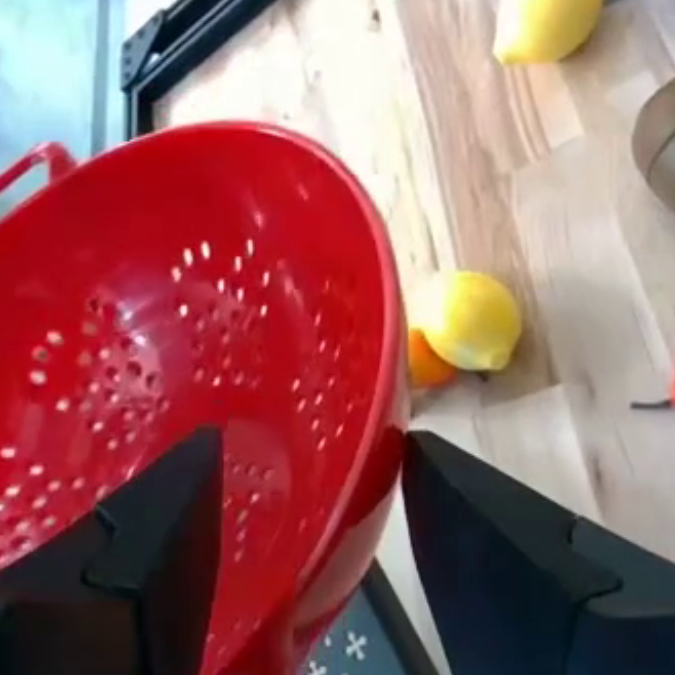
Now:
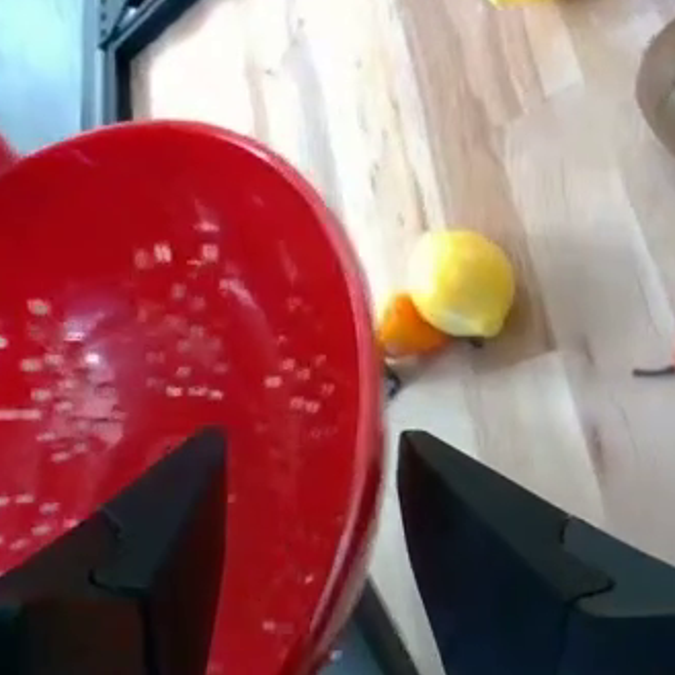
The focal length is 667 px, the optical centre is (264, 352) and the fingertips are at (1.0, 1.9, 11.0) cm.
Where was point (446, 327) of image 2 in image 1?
[456, 361]
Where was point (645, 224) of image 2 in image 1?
[642, 269]
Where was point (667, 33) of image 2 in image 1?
[661, 96]
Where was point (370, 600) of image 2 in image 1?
[389, 599]
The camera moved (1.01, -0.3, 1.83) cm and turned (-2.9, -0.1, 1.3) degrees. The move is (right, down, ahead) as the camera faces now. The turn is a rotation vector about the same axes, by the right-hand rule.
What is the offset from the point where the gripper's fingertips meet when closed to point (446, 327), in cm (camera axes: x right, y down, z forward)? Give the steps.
Same point in image 1: (456, 361)
Lens distortion: small
Without the rotation = (456, 361) rotated by (2.9, 0.1, -1.3) degrees = (457, 323)
Parallax in x = 457 - 446 = 11 px
Pixels from centre = 457 - 264 = 193 px
Depth = (focal length · move right - pixels from centre · move ahead) / parallax = (667 · 1.01 - 193 · 1.83) / 11 = (673.67 - 353.19) / 11 = 320.48 / 11 = 29.1 cm
Right of the camera = (x - centre x) · depth / focal length = (446 - 264) · 29.1 / 667 = 7.9 cm
Down from the camera = (y - centre y) · depth / focal length = (327 - 352) · 29.1 / 667 = -1.1 cm
From the fingertips = (right, down, depth) - fingertips = (7.9, -1.1, 29.1) - (1.0, 1.9, 11.0) = (6.9, -3.0, 18.1) cm
If I closed now, would that point be between the fingertips? no
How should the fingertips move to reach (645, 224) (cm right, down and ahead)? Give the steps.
Same point in image 1: (642, 269)
Lens distortion: small
Without the rotation = (642, 269) rotated by (2.9, 0.1, -1.3) degrees = (644, 226)
Parallax in y = 226 - 224 = 2 px, too small to triangulate
Depth by eye ≈ 26.7 cm
Right of the camera ≈ 15.4 cm
Down from the camera ≈ -5.2 cm
From the fingertips = (right, down, depth) - fingertips = (15.4, -5.2, 26.7) - (1.0, 1.9, 11.0) = (14.4, -7.1, 15.7) cm
If I closed now, would that point be between the fingertips? no
